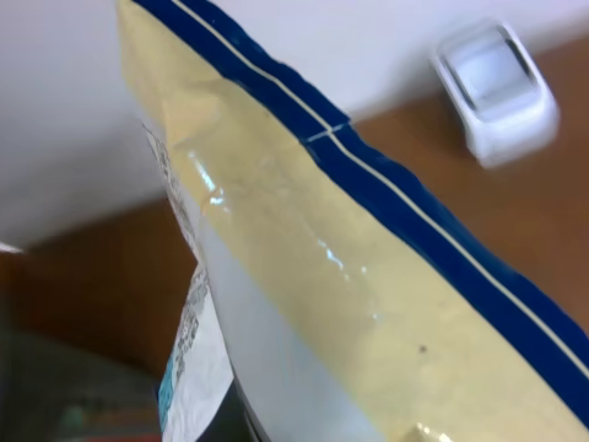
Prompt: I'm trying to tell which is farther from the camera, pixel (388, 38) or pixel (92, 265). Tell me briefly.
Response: Pixel (92, 265) lies farther out.

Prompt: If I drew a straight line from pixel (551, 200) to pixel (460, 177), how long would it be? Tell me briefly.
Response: My estimate is 102 millimetres.

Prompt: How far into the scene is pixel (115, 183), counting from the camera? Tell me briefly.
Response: 622 millimetres from the camera.

